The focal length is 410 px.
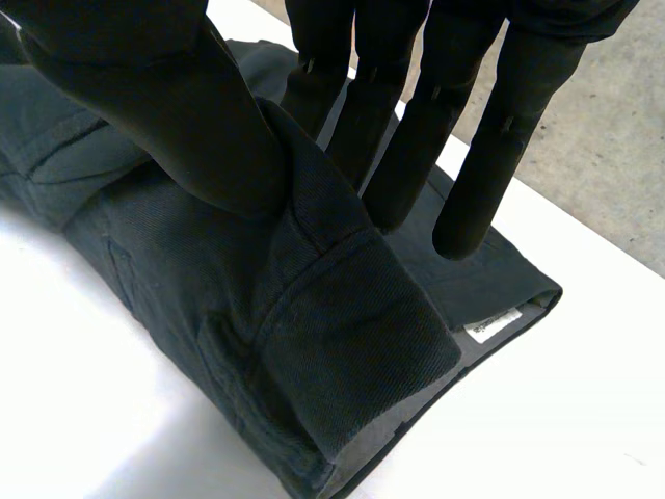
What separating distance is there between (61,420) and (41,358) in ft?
0.11

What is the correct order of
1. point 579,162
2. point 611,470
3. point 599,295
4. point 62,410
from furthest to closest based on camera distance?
point 579,162 > point 599,295 > point 611,470 > point 62,410

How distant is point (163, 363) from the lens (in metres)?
0.21

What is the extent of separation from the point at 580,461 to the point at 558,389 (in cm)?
4.8

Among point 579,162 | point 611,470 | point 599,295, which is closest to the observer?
point 611,470

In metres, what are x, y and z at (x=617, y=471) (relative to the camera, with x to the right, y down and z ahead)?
(0.191, 0.149, 0.268)

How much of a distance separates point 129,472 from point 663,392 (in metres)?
0.40

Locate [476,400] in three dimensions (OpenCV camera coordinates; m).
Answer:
(0.095, 0.100, 0.263)

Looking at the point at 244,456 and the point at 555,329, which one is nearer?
the point at 244,456

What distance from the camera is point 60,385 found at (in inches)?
7.63

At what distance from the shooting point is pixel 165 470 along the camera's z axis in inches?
7.41

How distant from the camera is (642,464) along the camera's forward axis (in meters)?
0.28

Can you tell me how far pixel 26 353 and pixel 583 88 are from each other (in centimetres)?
65.3

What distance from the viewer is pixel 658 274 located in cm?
55.9

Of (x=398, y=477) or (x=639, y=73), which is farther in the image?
(x=639, y=73)

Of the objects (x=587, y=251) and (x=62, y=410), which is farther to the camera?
(x=587, y=251)

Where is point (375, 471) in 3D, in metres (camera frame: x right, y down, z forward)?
(0.025, 0.120, 0.216)

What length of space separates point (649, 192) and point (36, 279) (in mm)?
681

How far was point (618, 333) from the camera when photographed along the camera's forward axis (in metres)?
0.38

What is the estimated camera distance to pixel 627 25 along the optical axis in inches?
19.43

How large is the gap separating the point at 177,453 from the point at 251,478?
38 mm

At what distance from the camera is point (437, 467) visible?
0.23 meters

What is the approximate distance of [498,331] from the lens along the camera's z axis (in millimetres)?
309
